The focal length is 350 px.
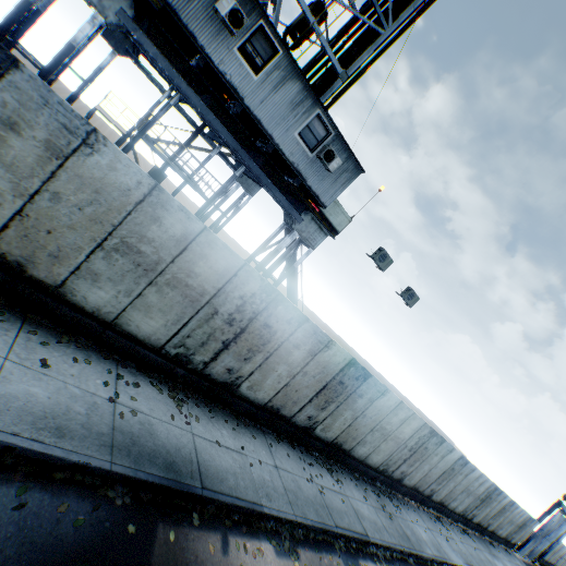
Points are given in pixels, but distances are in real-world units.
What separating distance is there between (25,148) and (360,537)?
474 inches

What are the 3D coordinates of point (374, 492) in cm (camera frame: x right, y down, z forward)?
(369, 842, 1345)

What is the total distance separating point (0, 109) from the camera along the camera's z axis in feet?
18.5

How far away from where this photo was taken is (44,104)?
227 inches

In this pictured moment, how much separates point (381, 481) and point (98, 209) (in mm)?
14971

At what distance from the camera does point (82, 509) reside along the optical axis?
4875mm

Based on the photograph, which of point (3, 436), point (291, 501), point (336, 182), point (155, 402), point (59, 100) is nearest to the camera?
point (3, 436)

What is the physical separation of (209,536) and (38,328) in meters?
4.89

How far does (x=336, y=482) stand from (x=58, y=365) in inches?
368

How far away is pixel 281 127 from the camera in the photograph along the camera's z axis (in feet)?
34.5

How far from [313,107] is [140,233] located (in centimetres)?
667

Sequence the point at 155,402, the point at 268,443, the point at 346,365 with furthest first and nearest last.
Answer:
the point at 346,365 → the point at 268,443 → the point at 155,402

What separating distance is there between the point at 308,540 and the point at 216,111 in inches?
545

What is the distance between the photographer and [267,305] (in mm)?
8772

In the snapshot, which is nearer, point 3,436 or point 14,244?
point 3,436

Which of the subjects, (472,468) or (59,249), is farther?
(472,468)

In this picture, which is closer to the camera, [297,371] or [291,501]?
[291,501]

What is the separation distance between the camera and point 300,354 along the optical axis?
987cm

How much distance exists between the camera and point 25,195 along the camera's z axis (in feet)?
20.3

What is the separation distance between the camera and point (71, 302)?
7.17m

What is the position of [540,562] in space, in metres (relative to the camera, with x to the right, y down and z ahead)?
(29.25, 31.76, 36.47)

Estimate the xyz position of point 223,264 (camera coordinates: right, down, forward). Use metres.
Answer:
(-1.31, -0.39, 7.89)

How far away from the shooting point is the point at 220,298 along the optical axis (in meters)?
8.24
